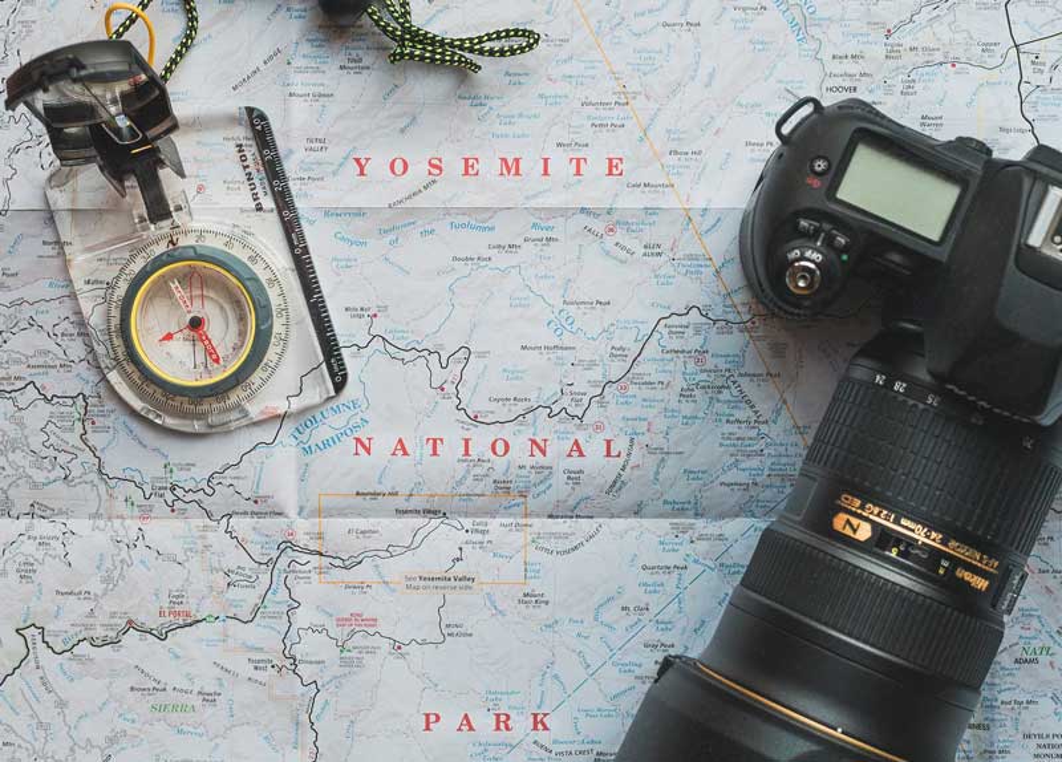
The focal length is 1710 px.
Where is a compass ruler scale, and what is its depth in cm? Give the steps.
Position in the image: (298, 242)
Endpoints: (252, 106), (340, 390)
Apparent size = sqrt((340 - 252)**2 + (390 - 106)**2) = 297 px
Real size ~ 10.3 cm
Distance = focal length * real size / apparent size = 1710 * 10.3 / 297 = 59.3 cm
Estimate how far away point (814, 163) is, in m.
0.519
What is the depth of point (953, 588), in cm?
50.8
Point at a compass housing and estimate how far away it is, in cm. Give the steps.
Position in the image: (252, 304)
Endpoints: (122, 299), (270, 341)
Apparent size = sqrt((270 - 122)**2 + (341 - 299)**2) = 154 px
Real size ~ 5.2 cm
Distance = focal length * real size / apparent size = 1710 * 5.2 / 154 = 57.7 cm
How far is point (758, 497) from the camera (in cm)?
59.4
